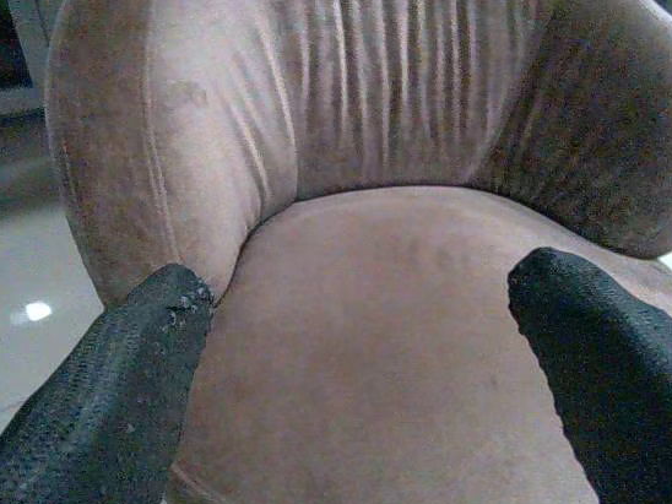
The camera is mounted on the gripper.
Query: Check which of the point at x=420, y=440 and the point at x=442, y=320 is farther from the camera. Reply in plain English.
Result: The point at x=442, y=320.
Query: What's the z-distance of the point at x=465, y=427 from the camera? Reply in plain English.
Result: Depth: 499 millimeters.
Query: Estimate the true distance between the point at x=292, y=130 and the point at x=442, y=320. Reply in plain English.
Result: 320 millimeters
